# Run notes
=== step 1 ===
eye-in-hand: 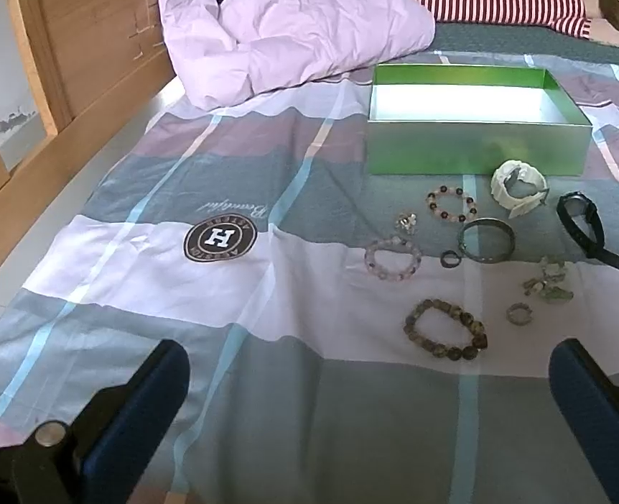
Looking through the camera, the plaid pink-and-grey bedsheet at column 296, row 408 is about 0.306 m away.
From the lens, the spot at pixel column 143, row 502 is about 0.260 m away.
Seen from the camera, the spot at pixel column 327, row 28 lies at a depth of 0.730 m.
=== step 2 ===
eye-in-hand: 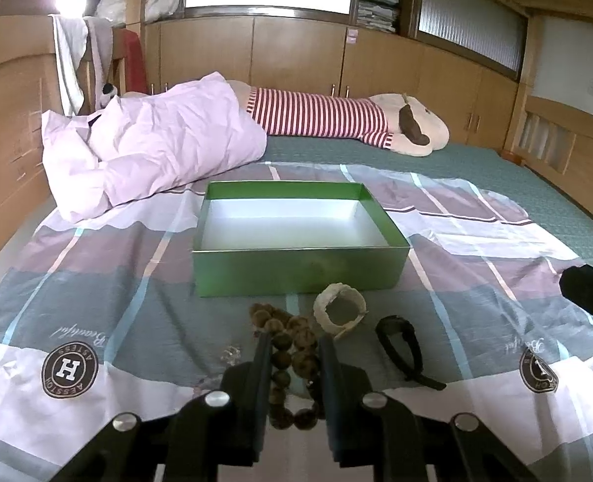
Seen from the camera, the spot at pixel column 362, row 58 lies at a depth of 1.124 m.
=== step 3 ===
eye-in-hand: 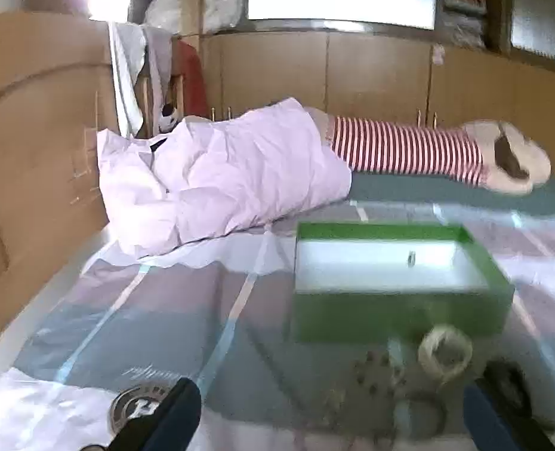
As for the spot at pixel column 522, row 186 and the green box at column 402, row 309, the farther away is the spot at pixel column 522, row 186.
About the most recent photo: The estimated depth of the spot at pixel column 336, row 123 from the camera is 1.131 m.
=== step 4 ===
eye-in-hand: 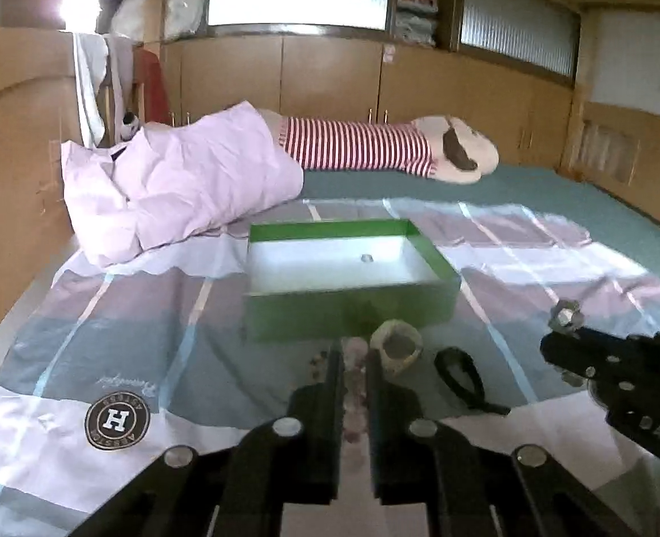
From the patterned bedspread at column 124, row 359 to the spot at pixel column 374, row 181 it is 0.846 m.
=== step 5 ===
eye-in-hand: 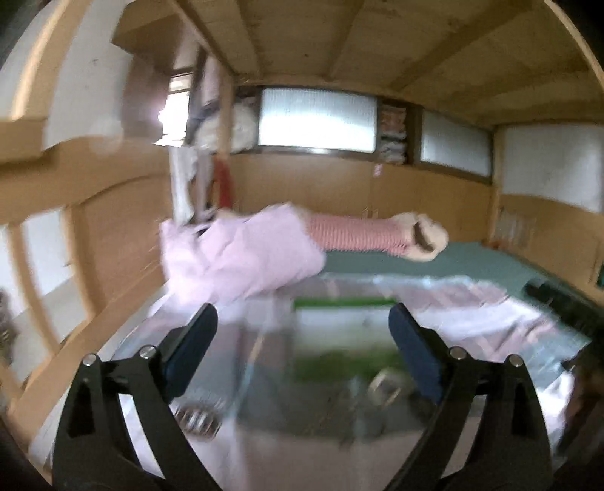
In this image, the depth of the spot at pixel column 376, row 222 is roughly 1.191 m.
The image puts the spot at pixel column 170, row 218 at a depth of 0.672 m.
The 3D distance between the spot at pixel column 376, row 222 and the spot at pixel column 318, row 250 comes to 0.505 m.
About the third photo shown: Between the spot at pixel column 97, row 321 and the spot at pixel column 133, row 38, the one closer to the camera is the spot at pixel column 97, row 321.
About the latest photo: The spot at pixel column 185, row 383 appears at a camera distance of 0.071 m.
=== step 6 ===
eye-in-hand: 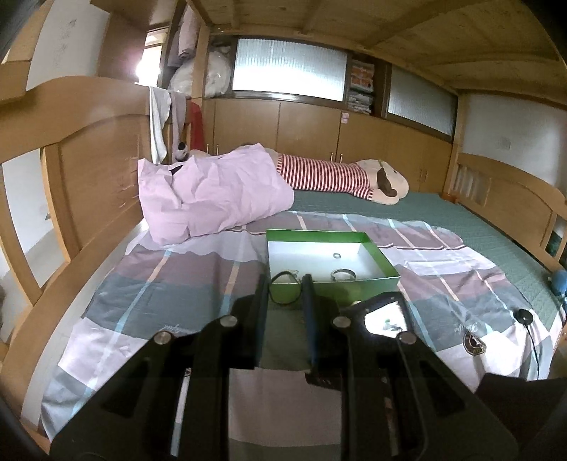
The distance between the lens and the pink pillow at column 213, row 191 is 0.638 m.
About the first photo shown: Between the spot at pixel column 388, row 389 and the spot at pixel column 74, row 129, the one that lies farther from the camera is the spot at pixel column 74, row 129.
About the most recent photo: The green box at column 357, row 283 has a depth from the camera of 0.388 m.
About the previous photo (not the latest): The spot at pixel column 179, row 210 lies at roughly 0.705 m from the camera.
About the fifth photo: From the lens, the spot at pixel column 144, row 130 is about 1.767 m away.
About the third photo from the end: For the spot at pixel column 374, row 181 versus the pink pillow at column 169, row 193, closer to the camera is the pink pillow at column 169, row 193.
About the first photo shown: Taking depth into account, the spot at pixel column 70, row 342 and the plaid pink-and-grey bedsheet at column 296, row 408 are 0.232 m apart.
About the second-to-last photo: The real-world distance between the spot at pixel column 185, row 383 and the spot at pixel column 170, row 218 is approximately 0.723 m.
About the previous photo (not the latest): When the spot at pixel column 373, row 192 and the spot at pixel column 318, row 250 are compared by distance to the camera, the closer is the spot at pixel column 318, row 250.
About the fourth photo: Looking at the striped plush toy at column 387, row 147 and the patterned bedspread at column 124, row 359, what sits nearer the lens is the patterned bedspread.
